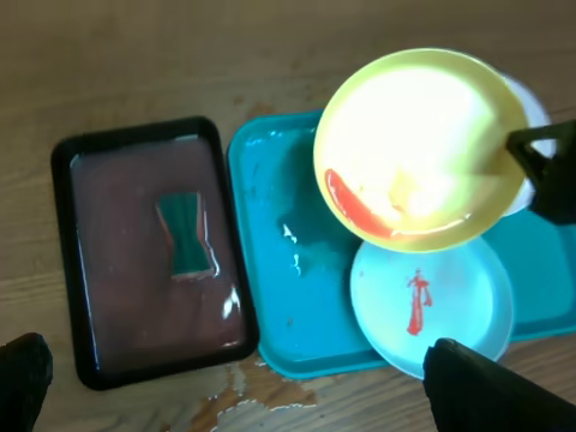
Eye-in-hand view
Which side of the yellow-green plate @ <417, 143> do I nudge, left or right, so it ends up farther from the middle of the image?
left
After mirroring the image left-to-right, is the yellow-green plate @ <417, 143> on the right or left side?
left
